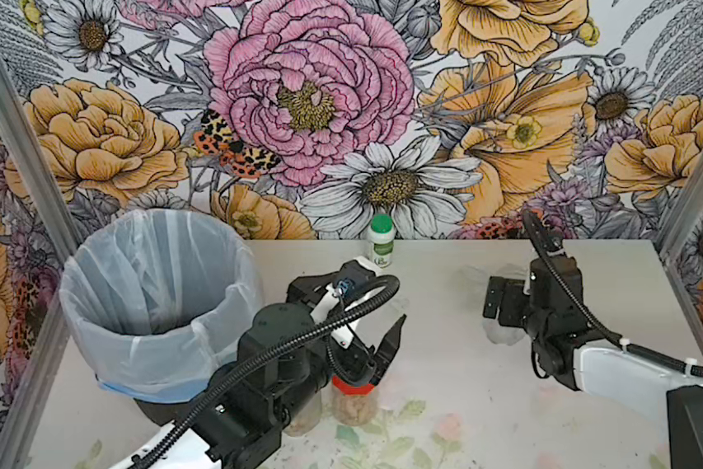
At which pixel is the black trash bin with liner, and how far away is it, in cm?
(157, 302), 98.2 cm
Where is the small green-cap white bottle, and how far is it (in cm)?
(382, 227), 114.9 cm
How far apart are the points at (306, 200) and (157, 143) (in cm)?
28.5
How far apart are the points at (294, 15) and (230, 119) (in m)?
0.214
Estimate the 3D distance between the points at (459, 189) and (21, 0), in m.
0.768
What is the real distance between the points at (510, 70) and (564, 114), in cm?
13.5
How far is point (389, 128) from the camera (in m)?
1.073
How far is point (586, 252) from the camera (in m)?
1.257
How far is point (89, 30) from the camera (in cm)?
94.1
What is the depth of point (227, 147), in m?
1.100
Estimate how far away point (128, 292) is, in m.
0.924
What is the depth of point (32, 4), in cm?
90.9
